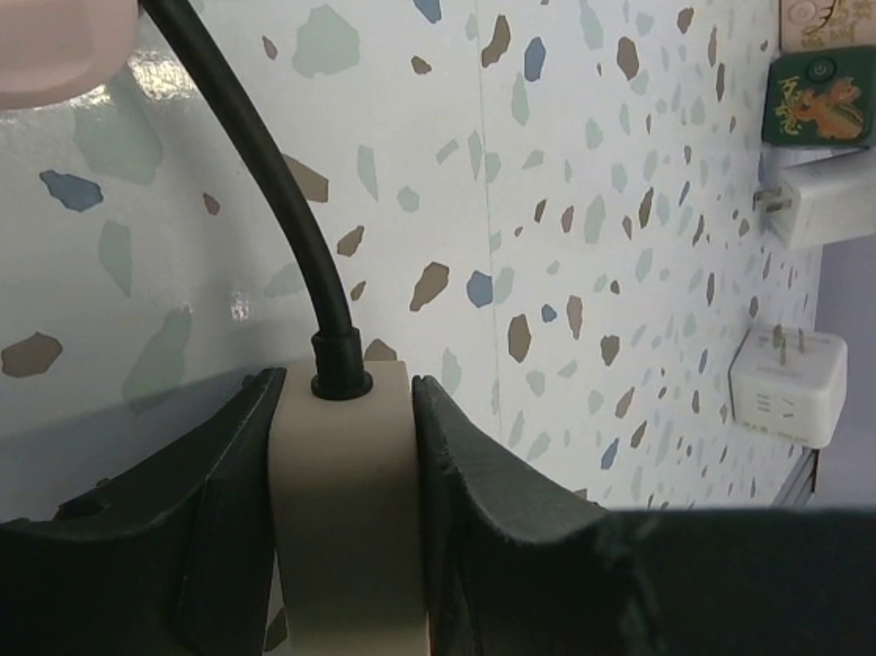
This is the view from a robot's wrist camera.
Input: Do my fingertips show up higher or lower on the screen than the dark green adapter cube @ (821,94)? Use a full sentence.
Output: In the image, the fingertips appear lower than the dark green adapter cube @ (821,94).
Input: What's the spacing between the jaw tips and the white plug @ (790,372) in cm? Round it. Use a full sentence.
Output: Right now, the white plug @ (790,372) is 37 cm from the gripper tips.
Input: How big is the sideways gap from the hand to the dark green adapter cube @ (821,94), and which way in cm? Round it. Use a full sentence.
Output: Relative to the jaws, the side-to-side position of the dark green adapter cube @ (821,94) is 28 cm to the right.
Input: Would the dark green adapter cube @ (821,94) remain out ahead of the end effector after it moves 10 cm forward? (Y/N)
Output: Y
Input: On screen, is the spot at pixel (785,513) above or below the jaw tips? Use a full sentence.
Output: In the image, the spot at pixel (785,513) is below the jaw tips.
